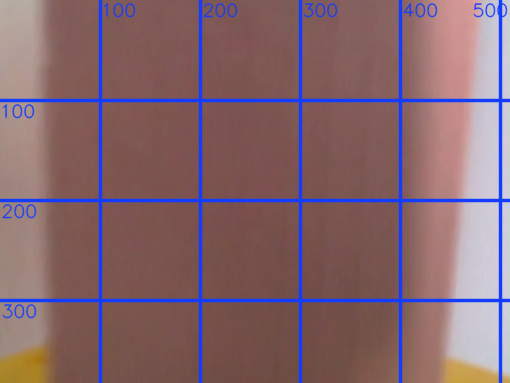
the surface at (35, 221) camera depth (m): 0.139
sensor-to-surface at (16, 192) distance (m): 0.132
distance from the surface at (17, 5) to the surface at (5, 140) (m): 0.037
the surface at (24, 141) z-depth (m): 0.131
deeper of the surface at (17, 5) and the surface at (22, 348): surface at (22, 348)
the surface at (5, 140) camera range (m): 0.127
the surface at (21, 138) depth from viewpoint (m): 0.130
